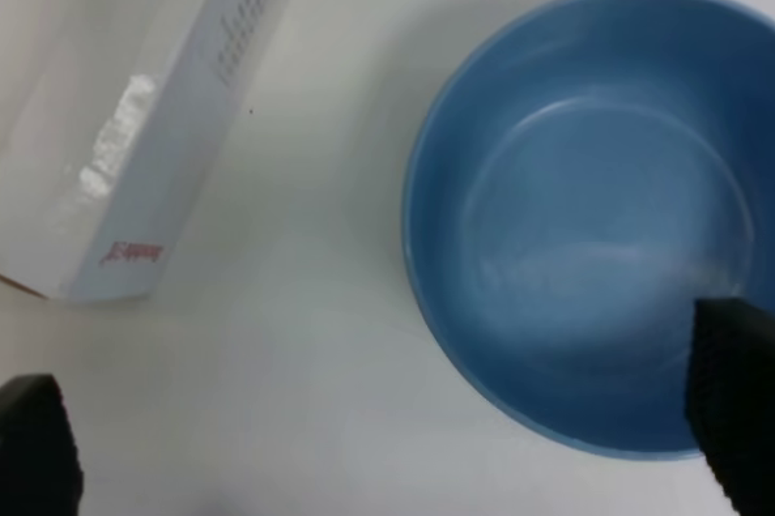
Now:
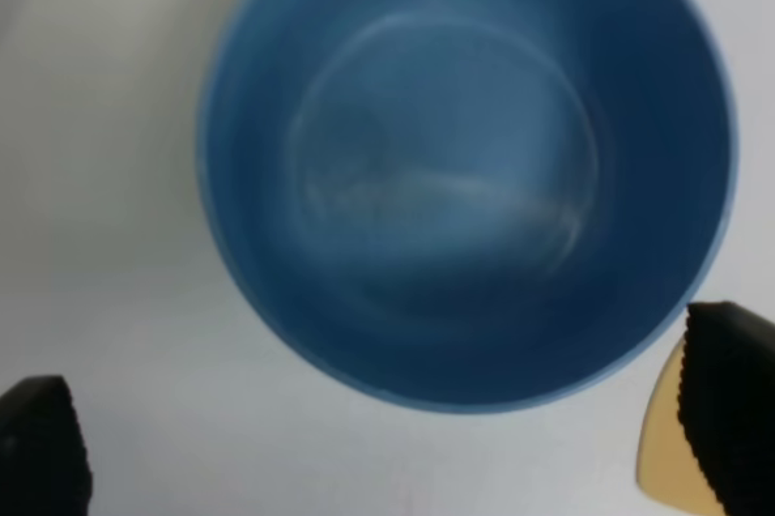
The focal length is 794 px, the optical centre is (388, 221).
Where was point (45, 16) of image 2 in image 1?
[247, 141]
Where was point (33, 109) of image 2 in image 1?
[242, 217]
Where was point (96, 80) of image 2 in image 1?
[290, 190]
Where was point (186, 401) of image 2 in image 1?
[381, 464]
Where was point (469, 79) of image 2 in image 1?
[612, 162]
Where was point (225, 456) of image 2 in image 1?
[418, 513]
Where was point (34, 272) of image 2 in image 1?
[249, 354]
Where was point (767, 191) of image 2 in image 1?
out of view
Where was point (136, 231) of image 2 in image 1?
[330, 315]
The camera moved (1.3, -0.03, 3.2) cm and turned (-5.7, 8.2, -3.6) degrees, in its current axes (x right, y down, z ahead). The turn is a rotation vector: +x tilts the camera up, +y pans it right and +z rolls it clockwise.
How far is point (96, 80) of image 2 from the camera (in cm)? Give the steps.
Match in image 1: (290, 190)
Lens distortion: small
With the camera's turn undone = (290, 190) rotated by (5.7, -8.2, 3.6) degrees = (175, 98)
Shift in x = 175 − 96 = 79 px
Pixels from centre = 175 − 388 = -213 px
Depth = (focal length × move right − pixels from centre × move ahead) / shift = (794 × 1.3 − (-213) × 3.2) / 79 = (1032.2 − (-681.6)) / 79 = 1713.8 / 79 = 21.7 cm
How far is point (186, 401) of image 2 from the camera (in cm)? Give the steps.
Match in image 1: (381, 464)
Lens distortion: small
With the camera's turn undone = (381, 464) rotated by (5.7, -8.2, 3.6) degrees = (255, 378)
Shift in x = 255 − 186 = 69 px
Pixels from centre = 255 − 388 = -133 px
Depth = (focal length × move right − pixels from centre × move ahead) / shift = (794 × 1.3 − (-133) × 3.2) / 69 = (1032.2 − (-425.6)) / 69 = 1457.8 / 69 = 21.1 cm
